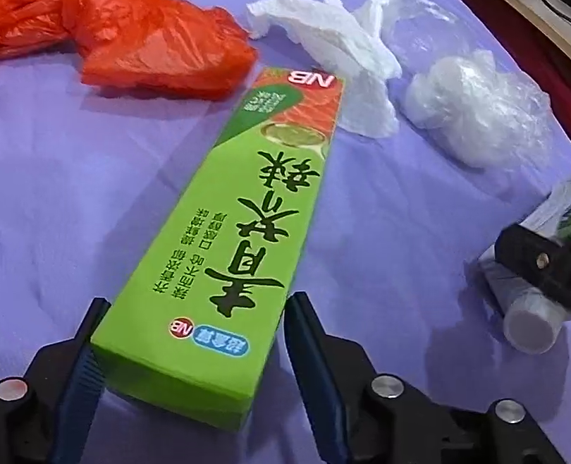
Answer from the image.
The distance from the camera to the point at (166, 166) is 166 mm.
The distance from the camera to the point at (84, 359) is 85 mm.
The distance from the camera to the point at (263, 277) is 107 mm.
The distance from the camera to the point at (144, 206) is 153 mm.
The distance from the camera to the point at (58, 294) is 124 mm.
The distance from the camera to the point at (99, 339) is 89 mm.
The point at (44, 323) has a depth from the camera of 117 mm.
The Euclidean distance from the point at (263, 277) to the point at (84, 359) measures 47 mm.
